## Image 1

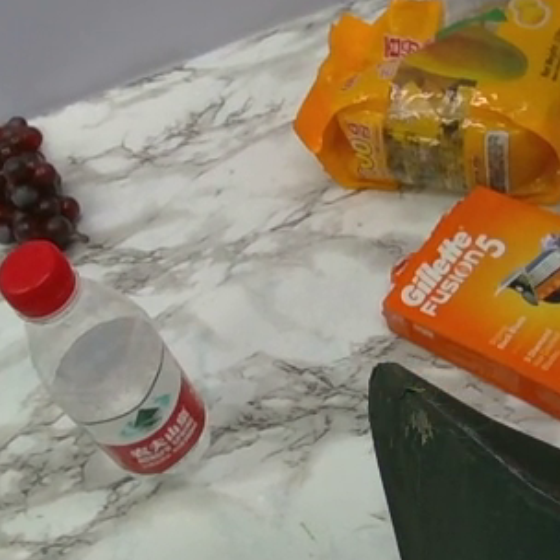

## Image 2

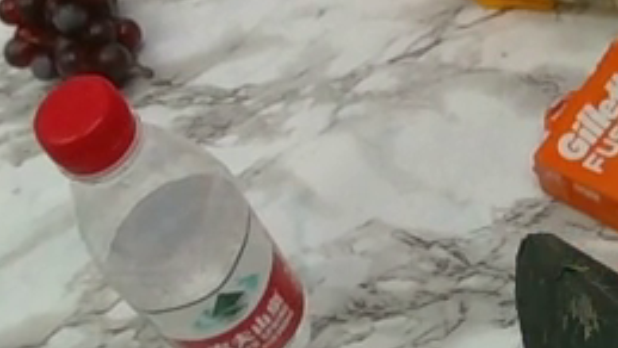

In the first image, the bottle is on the left.
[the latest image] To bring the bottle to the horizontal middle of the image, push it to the right.
